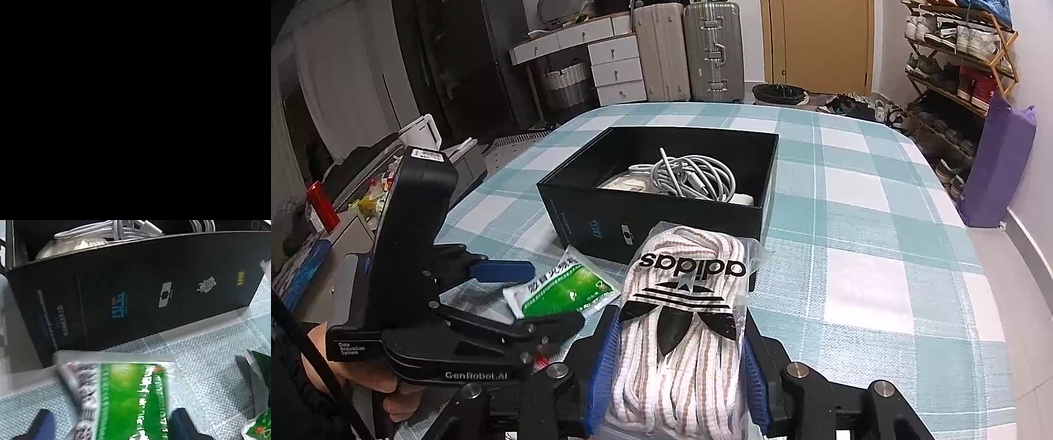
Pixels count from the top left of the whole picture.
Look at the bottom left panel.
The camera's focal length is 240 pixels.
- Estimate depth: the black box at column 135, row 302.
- Estimated at 0.135 metres.
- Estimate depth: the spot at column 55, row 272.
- Estimated at 0.099 metres.
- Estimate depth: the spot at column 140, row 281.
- Estimated at 0.125 metres.
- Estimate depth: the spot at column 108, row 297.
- Estimated at 0.123 metres.
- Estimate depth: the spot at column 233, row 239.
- Estimated at 0.129 metres.
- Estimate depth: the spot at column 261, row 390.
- Estimated at 0.135 metres.
